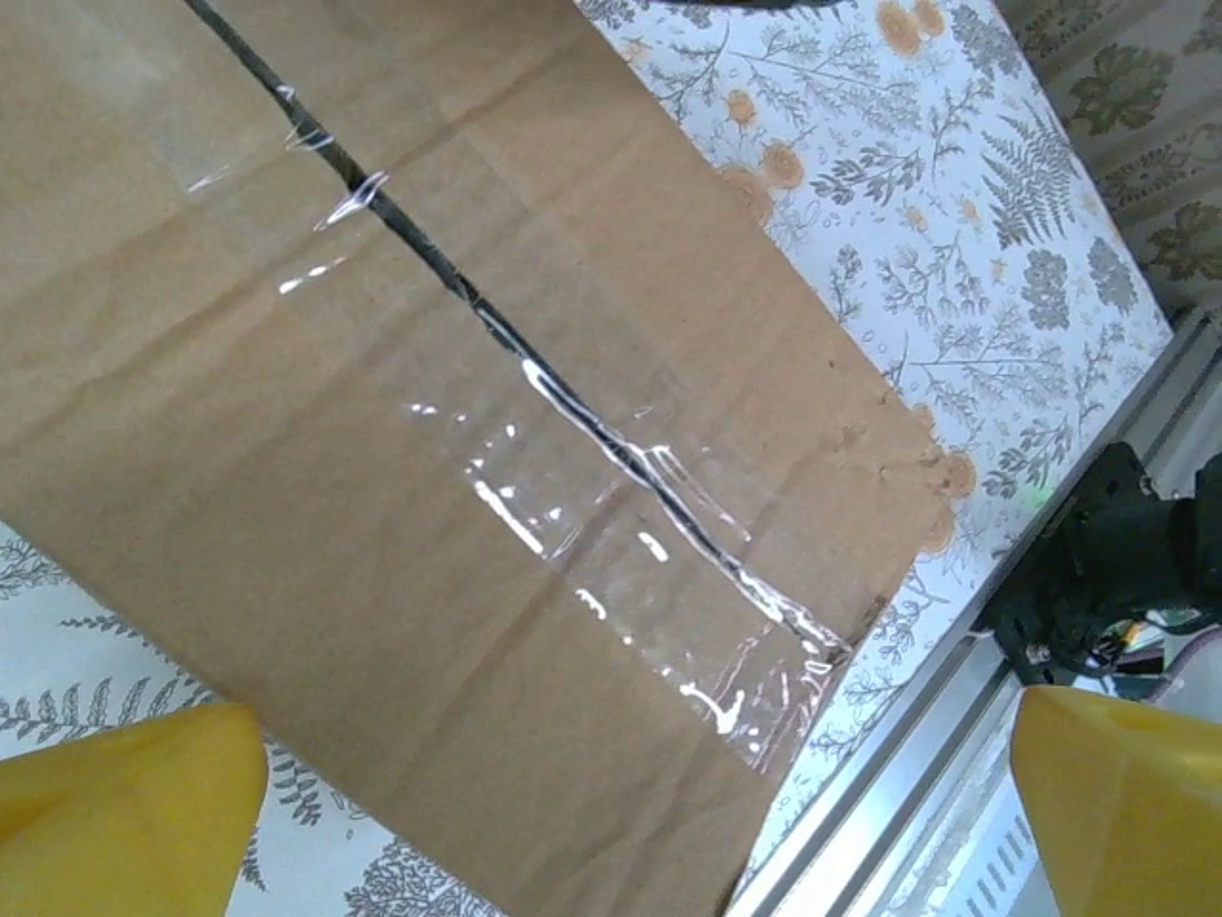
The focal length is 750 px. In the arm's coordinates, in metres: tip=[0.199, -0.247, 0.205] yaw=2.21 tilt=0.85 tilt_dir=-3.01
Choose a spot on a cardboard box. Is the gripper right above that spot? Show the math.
Cardboard box: at (468, 581)
Spot straight below the gripper: (543, 718)
Offset right in the picture ~ -0.014 m
Offset up in the picture ~ 0.022 m
Picture right, in the arm's axes = (cos(yaw), sin(yaw)) = (cos(2.21), sin(2.21)) = (-0.597, 0.803)
Picture up, in the arm's axes = (-sin(yaw), cos(yaw)) = (-0.803, -0.597)
Move = offset right * picture right + offset up * picture up = -0.014 * (-0.597, 0.803) + 0.022 * (-0.803, -0.597) = (-0.009, -0.024) m
Target = tip + move = (0.199, -0.247) + (-0.009, -0.024) = (0.190, -0.271) m
Length of the move = sqrt((-0.009)**2 + (-0.024)**2) = 0.026 m
Lined up (within 0.02 m)? 0.026 >= 0.02, so no
